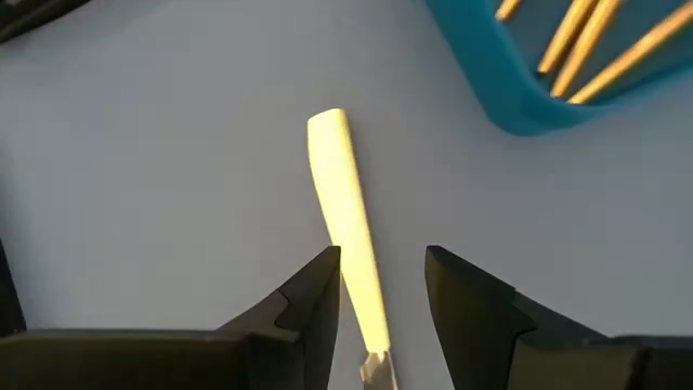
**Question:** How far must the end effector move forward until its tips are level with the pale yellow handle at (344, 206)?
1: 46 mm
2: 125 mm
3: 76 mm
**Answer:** 3

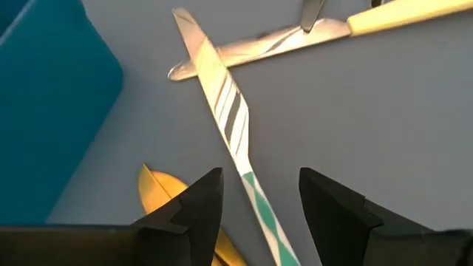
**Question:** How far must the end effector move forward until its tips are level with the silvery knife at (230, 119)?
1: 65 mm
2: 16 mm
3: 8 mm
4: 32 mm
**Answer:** 4

